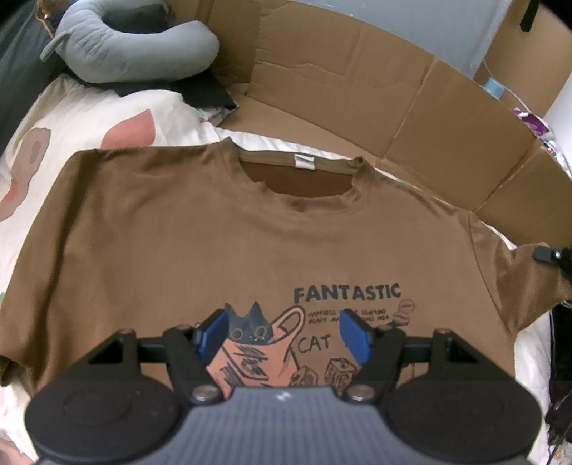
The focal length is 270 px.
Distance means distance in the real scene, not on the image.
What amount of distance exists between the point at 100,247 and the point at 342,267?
9.13 inches

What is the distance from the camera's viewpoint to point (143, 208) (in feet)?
0.754

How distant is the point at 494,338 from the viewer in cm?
25.4

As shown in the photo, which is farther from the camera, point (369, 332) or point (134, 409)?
point (369, 332)

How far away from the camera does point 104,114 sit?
0.813 ft

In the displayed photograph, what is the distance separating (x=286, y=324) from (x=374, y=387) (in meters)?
0.161

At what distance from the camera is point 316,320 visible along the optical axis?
0.742 ft

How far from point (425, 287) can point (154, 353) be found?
0.274 meters

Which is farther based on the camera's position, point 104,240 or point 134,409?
point 104,240

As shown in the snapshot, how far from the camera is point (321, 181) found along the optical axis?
0.262 m

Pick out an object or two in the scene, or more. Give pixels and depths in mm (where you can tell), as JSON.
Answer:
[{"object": "grey neck pillow", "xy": [136, 47]}, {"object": "white bedspread", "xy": [107, 111], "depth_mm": 249}, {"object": "cardboard wall", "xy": [357, 89]}, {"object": "brown T-shirt", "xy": [221, 243], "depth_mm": 231}]

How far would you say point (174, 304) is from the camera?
0.204 meters

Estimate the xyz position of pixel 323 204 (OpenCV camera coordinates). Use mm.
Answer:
(38, -50, 258)

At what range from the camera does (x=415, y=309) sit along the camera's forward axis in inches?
9.86

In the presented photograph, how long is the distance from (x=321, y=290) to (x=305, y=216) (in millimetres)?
71

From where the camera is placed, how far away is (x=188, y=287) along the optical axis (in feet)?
0.696

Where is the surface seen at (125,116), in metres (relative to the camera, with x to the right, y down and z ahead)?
(-0.199, -0.173, 0.255)

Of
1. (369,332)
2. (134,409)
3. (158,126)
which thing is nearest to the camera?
(134,409)
